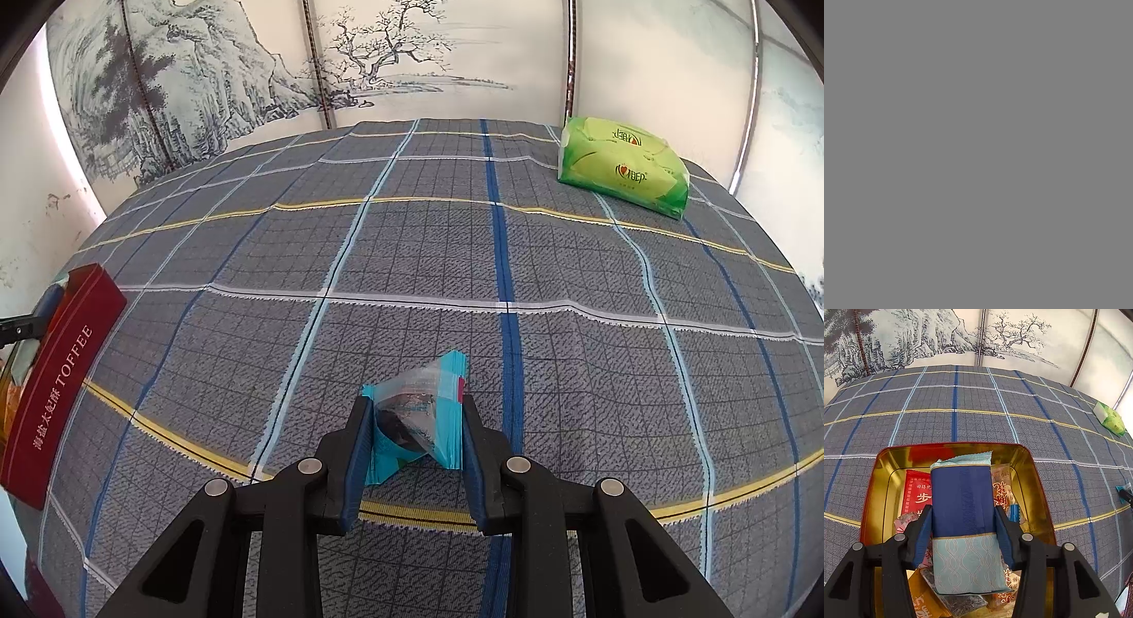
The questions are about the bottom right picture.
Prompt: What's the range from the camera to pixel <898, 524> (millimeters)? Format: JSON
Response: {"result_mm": 106}

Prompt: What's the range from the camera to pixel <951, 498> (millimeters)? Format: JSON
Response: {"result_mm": 103}

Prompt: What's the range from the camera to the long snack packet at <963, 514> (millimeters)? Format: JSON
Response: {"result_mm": 100}

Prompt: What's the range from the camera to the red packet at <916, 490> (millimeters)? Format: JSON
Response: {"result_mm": 157}

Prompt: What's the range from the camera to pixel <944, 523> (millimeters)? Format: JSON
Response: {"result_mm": 96}

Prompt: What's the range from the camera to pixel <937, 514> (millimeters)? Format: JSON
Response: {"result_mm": 98}

